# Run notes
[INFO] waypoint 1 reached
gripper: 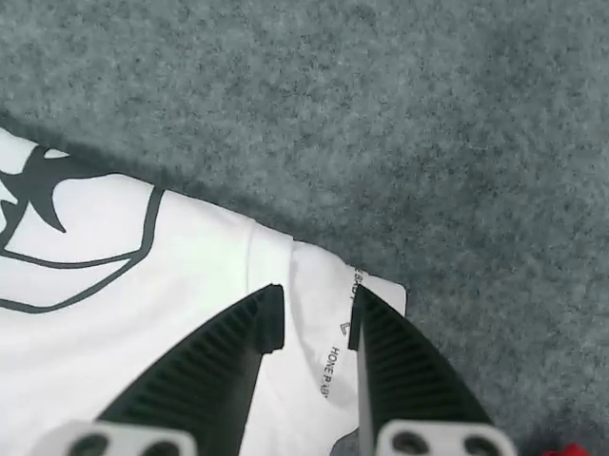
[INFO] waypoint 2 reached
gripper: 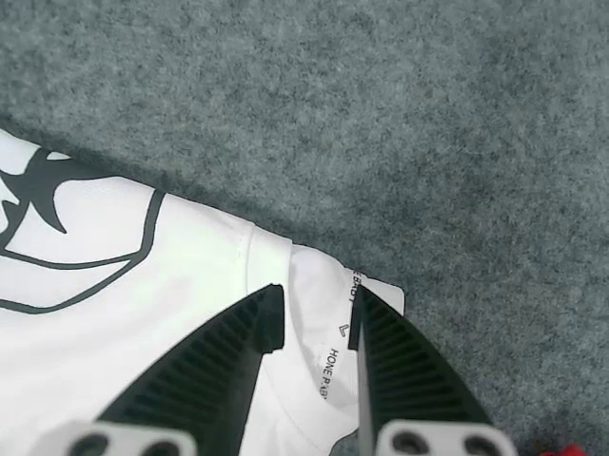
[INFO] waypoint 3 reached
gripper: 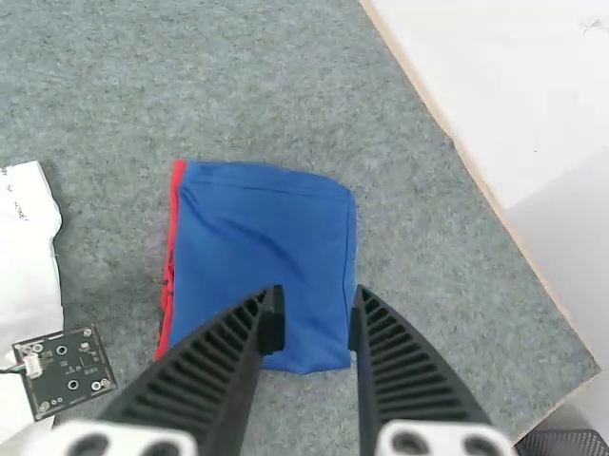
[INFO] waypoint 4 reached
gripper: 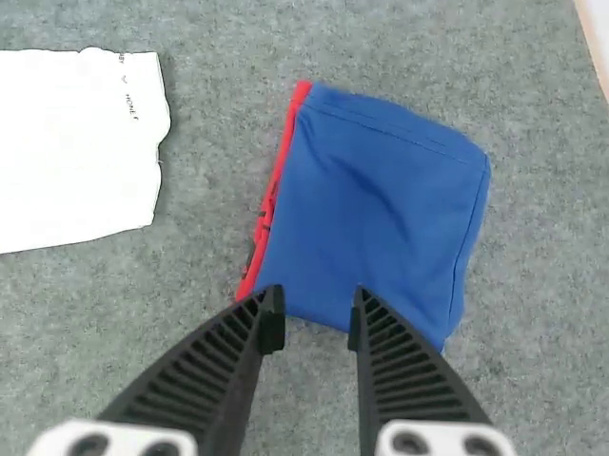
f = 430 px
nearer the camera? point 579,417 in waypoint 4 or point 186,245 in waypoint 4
point 186,245 in waypoint 4

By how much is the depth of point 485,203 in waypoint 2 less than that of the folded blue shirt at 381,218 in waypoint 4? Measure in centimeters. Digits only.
9.5

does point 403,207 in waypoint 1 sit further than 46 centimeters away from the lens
No.

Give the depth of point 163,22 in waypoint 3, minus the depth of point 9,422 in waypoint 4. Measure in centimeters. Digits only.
18.2

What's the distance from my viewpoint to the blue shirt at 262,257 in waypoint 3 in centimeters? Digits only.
34.4

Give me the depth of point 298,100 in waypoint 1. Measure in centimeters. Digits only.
19.3

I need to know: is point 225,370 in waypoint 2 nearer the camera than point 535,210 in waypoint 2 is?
Yes.

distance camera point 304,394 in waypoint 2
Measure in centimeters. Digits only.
18.3

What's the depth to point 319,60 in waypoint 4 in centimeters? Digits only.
35.4

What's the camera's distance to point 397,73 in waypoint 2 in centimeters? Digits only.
20.1

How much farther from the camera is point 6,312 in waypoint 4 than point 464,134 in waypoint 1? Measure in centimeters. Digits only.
7.0

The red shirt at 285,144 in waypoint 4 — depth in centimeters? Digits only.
31.0

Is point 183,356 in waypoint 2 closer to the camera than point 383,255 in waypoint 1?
Yes.

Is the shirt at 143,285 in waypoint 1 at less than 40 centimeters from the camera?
Yes.

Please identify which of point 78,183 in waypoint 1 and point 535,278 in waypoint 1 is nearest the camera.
point 78,183 in waypoint 1

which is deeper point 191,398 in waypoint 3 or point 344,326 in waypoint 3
point 344,326 in waypoint 3

